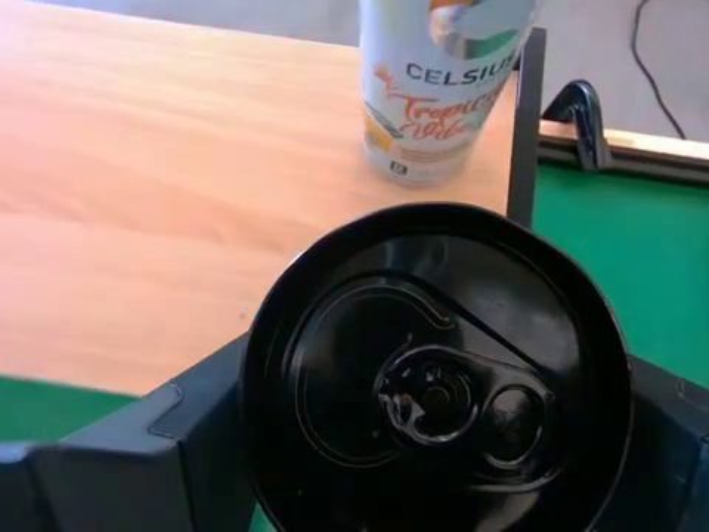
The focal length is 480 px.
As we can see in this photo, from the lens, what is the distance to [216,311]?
237 mm

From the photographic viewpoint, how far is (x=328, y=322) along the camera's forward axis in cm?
8.2

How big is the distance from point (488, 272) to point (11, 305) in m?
0.244

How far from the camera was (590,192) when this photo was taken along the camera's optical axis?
403 mm

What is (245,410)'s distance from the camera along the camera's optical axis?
0.075m

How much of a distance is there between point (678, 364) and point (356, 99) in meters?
0.329

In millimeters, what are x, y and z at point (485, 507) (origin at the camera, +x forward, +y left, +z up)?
(76, -21, -39)

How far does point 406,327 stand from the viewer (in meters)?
0.081

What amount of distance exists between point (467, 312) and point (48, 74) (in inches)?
10.91

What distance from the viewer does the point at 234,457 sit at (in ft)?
0.245

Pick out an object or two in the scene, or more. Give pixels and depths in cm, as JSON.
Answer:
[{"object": "black can", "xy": [437, 377], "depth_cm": 7.7}]

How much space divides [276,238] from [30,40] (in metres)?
0.174

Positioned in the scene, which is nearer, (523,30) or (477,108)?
(523,30)

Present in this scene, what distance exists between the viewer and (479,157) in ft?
0.804

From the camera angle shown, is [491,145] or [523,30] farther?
[491,145]

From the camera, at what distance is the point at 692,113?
1375 millimetres

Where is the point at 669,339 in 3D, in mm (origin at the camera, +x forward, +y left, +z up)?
(374, -256, -59)

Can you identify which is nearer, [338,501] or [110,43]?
[338,501]
